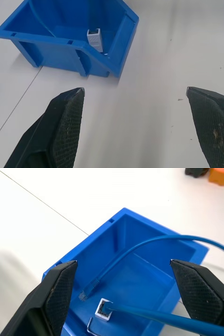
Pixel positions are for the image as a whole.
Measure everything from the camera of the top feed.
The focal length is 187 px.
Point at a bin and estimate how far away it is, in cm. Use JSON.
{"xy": [111, 18], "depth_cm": 31.2}
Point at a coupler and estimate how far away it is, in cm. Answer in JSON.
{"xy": [94, 40], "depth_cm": 30.2}
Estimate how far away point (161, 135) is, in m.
0.217
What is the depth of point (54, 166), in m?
0.060
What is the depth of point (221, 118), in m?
0.070
